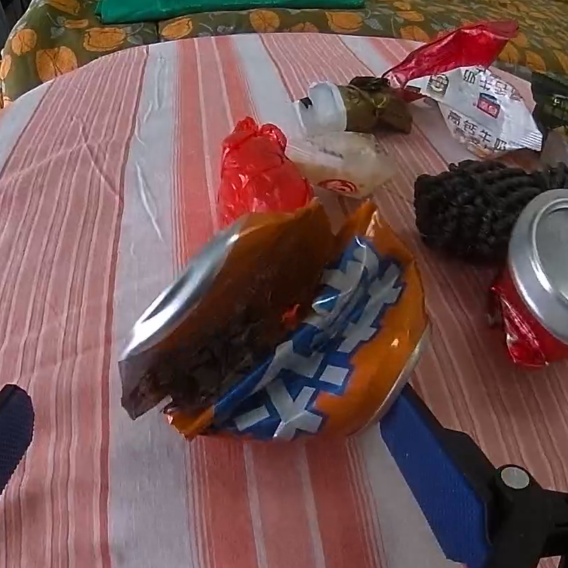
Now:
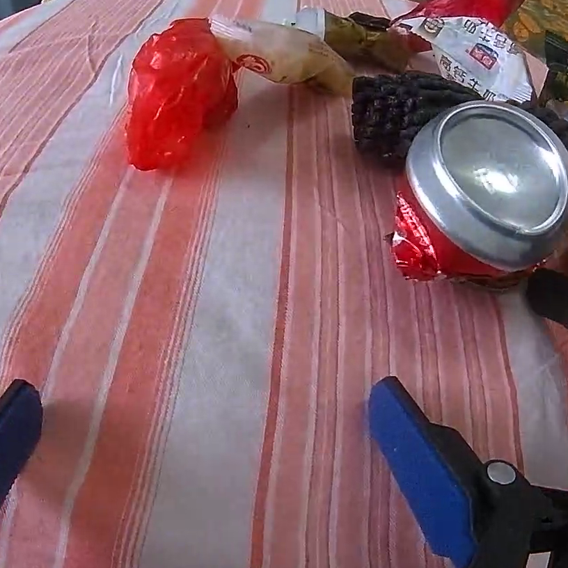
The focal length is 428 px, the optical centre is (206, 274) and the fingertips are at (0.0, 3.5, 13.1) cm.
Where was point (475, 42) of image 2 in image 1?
[478, 93]
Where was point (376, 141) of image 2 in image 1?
[454, 242]
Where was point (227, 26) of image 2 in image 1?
[307, 151]
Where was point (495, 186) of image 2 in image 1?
out of view
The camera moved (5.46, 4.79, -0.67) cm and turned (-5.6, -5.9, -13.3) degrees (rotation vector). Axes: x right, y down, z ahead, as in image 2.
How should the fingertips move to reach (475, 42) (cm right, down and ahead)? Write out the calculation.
Match in image 1: (478, 93)
Lens distortion: too large to triangulate
Depth by eye ~ 18.4 cm
Right of the camera ~ 15.6 cm
Down from the camera ~ -13.5 cm
From the fingertips = (right, down, depth) - fingertips = (15.6, -13.5, 18.4) - (0.0, 3.5, 13.1) = (15.6, -17.0, 5.3) cm
Would closing now pinch that exact spot? no
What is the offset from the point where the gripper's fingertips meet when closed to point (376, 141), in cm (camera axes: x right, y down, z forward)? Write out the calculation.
Match in image 1: (454, 242)
Lens distortion: too large to triangulate
Depth by eye ~ 15.0 cm
Right of the camera ~ 6.6 cm
Down from the camera ~ -5.1 cm
From the fingertips = (right, down, depth) - fingertips = (6.6, -5.1, 15.0) - (0.0, 3.5, 13.1) = (6.6, -8.6, 1.9) cm
Would closing now pinch that exact spot? no
